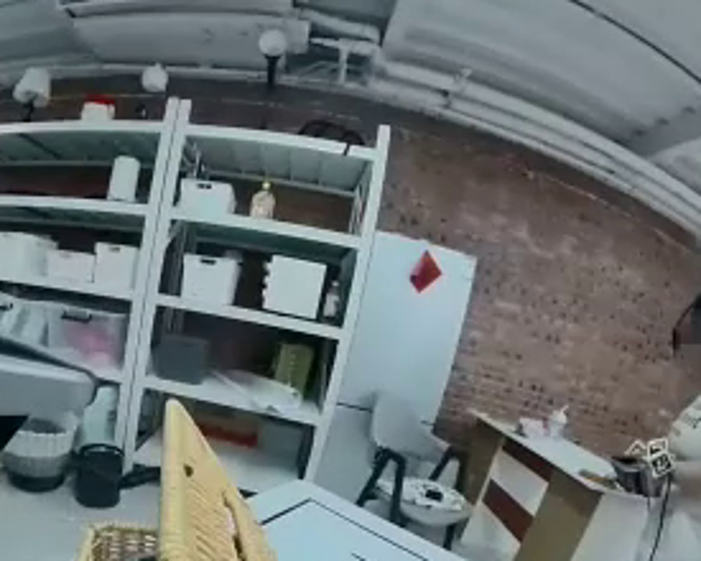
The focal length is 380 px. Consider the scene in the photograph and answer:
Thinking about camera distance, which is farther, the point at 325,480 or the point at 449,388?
the point at 449,388

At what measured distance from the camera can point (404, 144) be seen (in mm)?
2705

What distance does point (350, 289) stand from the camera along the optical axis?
6.116 feet

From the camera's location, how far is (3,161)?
206.4 centimetres

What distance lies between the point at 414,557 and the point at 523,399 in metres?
2.608

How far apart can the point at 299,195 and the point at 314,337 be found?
901 millimetres

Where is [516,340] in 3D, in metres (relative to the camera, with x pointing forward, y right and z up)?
(2.748, 1.150, -0.365)

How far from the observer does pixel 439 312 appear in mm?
1987

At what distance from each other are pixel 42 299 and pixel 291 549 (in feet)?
6.986

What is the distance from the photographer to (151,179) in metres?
2.178

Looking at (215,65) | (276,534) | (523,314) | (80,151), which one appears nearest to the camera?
(276,534)

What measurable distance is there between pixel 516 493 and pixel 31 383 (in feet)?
7.432

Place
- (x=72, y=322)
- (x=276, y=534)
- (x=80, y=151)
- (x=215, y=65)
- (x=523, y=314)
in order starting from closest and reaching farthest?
(x=276, y=534), (x=72, y=322), (x=80, y=151), (x=215, y=65), (x=523, y=314)

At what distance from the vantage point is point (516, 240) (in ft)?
9.183

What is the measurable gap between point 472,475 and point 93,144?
3017 mm

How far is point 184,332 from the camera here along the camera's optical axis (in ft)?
7.488

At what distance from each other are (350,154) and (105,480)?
76.12 inches

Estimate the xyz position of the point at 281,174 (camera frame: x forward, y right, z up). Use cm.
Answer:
(237.9, -38.7, 64.7)

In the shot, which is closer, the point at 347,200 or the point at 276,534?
the point at 276,534

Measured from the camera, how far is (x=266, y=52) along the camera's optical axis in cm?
197.7

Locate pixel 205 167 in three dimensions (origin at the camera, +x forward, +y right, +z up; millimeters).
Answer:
(2319, -847, 738)

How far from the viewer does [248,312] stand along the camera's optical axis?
5.829 ft

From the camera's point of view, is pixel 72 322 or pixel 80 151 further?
pixel 80 151
